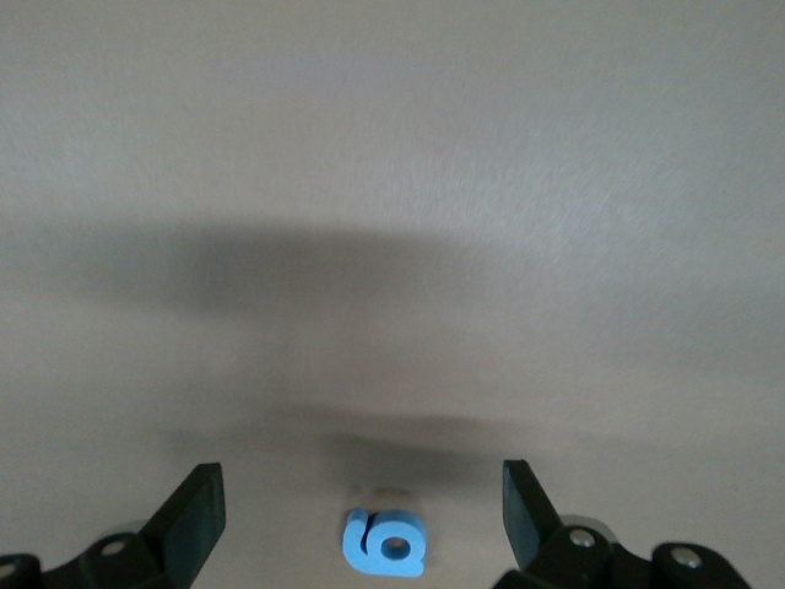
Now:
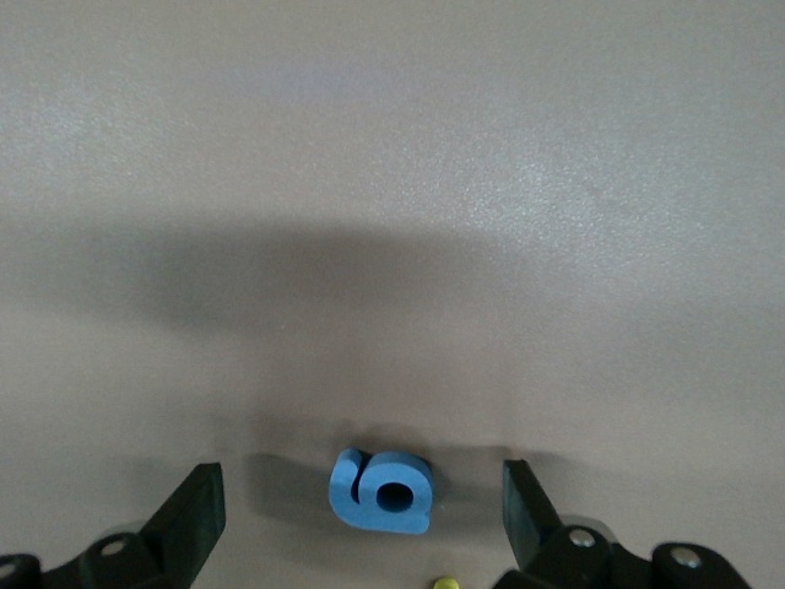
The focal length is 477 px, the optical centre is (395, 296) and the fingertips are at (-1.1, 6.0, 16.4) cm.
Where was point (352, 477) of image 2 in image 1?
[361, 534]
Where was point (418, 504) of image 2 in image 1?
[414, 553]
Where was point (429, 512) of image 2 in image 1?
[424, 558]
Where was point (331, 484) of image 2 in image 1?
[344, 538]
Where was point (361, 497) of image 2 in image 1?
[368, 549]
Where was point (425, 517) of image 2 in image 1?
[420, 562]
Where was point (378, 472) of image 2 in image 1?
[381, 529]
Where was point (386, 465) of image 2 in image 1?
[388, 523]
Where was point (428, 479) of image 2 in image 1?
[422, 532]
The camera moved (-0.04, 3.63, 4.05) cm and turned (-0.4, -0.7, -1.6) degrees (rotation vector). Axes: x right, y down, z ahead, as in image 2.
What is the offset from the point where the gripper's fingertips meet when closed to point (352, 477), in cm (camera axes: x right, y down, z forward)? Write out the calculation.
In image 1: (361, 534)
Lens distortion: small
With the camera's turn undone = (361, 534) rotated by (0.4, 0.7, 1.6) degrees = (360, 529)
Disparity in y = 529 - 477 = 52 px
Pixels from centre = 529 - 296 = 233 px
Depth = (focal length × move down - pixels from centre × move ahead) / disparity = (477 × 3.63 - 233 × 4.05) / 52 = (1731.51 - 943.65) / 52 = 787.86 / 52 = 15.2 cm
Right of the camera = (x - centre x) × depth / focal length = (352 - 395) × 15.2 / 477 = -1.4 cm
Down from the camera = (y - centre y) × depth / focal length = (477 - 296) × 15.2 / 477 = 5.8 cm
From the fingertips = (right, down, depth) - fingertips = (-1.4, 5.8, 15.2) - (-1.1, 6.0, 16.4) = (-0.3, -0.2, -1.2) cm
If I closed now, would that point be between the fingertips? yes
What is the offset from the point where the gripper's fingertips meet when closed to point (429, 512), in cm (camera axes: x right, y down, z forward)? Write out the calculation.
In image 1: (424, 558)
Lens distortion: small
With the camera's turn undone = (424, 558) rotated by (0.4, 0.7, 1.6) degrees = (422, 555)
Disparity in y = 555 - 512 = 43 px
Pixels from centre = 555 - 296 = 259 px
Depth = (focal length × move down - pixels from centre × move ahead) / disparity = (477 × 3.63 - 259 × 4.05) / 43 = (1731.51 - 1048.95) / 43 = 682.56 / 43 = 15.9 cm
Right of the camera = (x - centre x) × depth / focal length = (429 - 395) × 15.9 / 477 = 1.1 cm
Down from the camera = (y - centre y) × depth / focal length = (512 - 296) × 15.9 / 477 = 7.2 cm
From the fingertips = (right, down, depth) - fingertips = (1.1, 7.2, 15.9) - (-1.1, 6.0, 16.4) = (2.2, 1.2, -0.5) cm
If I closed now, would that point be between the fingertips? maybe
